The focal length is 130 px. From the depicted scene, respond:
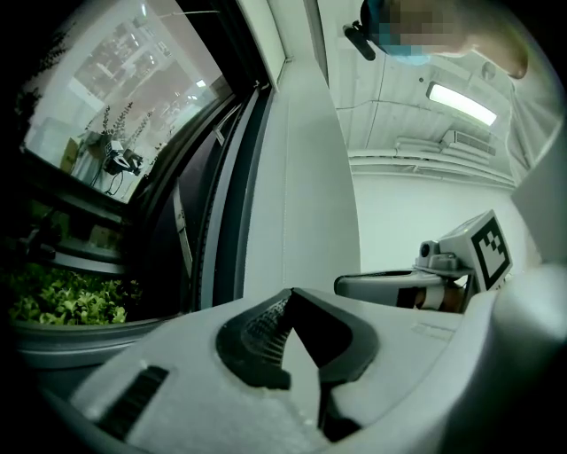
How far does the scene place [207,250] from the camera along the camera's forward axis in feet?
0.71

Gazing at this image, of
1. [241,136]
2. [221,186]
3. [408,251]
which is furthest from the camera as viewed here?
[408,251]

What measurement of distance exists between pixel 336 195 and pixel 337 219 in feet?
0.17

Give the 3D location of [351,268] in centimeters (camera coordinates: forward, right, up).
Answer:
(22.1, 11.7, -7.6)

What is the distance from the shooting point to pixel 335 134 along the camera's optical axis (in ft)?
1.00

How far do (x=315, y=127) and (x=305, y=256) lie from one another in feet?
1.17

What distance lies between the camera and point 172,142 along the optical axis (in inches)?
13.42

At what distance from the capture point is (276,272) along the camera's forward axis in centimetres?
25.4

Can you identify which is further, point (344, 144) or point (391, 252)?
point (391, 252)

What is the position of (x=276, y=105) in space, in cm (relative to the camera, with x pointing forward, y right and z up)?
(41.0, -3.6, 46.7)

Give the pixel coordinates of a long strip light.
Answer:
[461,104]

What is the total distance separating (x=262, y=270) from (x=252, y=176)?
8.51 inches

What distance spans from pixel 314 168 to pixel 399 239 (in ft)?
5.86

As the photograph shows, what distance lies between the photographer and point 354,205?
0.25 m

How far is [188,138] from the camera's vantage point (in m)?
0.34

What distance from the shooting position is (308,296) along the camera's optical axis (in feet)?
0.29

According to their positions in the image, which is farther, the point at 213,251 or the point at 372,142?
the point at 372,142

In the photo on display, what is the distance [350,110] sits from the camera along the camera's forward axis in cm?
113.6
